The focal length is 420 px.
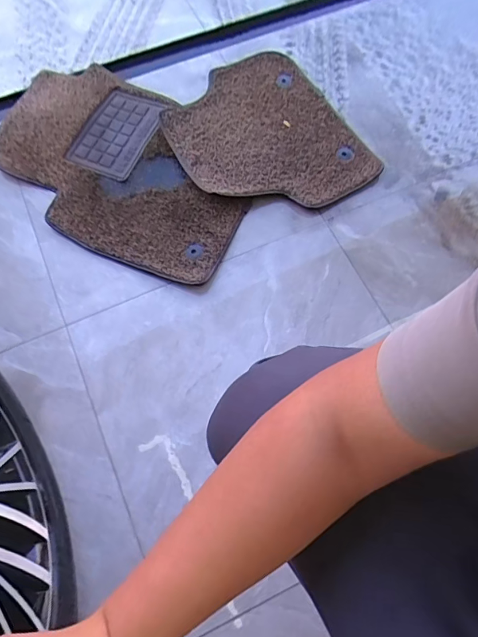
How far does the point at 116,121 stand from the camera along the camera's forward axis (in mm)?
1038

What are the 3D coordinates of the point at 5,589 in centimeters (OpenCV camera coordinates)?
(-27.0, 31.4, 48.9)

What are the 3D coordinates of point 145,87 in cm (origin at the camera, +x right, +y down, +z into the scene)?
(-24.0, -59.1, 108.3)

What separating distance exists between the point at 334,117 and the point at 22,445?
3.132 feet

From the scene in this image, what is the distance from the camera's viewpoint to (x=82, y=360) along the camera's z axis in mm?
825

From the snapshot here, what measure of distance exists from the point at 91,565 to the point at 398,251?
2.682ft

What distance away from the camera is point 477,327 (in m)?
0.230

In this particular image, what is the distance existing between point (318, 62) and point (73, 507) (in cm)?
113.5

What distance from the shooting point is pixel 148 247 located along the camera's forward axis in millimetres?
905

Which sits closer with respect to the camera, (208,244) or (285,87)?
(208,244)

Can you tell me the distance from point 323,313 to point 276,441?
57.1 centimetres

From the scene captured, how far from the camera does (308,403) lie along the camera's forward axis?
0.312 metres

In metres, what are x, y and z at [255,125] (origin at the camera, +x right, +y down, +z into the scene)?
(0.040, -0.462, 1.008)

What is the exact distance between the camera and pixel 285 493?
0.300 m

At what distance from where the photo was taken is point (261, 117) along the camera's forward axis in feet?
3.357

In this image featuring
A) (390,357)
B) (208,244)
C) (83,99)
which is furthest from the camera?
(83,99)

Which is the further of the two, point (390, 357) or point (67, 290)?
point (67, 290)

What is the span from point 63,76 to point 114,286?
0.619 metres

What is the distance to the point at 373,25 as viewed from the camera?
42.47 inches

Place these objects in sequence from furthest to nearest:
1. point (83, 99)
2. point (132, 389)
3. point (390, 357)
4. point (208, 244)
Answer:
point (83, 99) → point (208, 244) → point (132, 389) → point (390, 357)

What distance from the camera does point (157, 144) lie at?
99.7 centimetres

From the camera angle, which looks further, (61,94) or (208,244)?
(61,94)

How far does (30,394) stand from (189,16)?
113.4 centimetres
